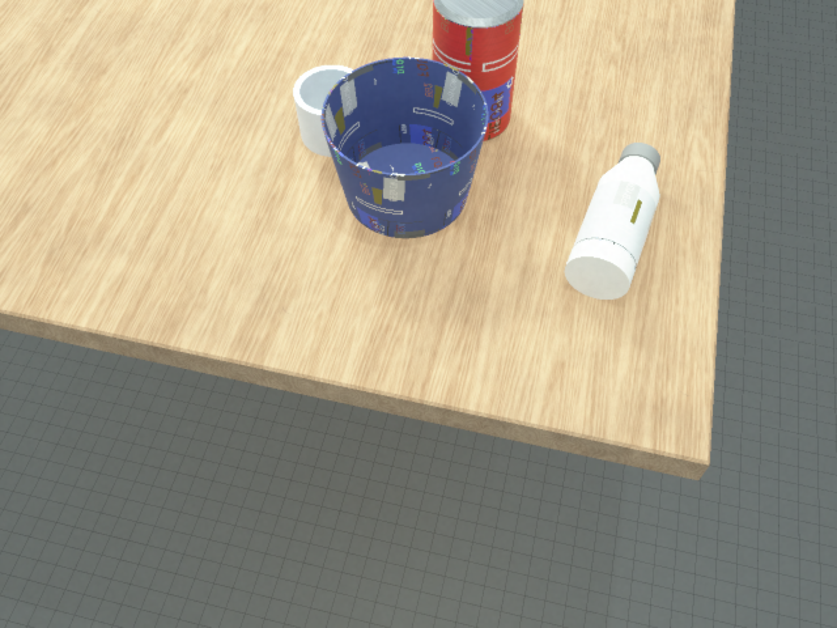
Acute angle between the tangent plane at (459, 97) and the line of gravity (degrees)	8
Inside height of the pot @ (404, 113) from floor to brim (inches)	3.1
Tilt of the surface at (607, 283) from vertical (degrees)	0
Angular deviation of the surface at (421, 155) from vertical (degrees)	90
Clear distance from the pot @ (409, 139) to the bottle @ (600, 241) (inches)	3.4
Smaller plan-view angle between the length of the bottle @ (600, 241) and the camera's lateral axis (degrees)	67
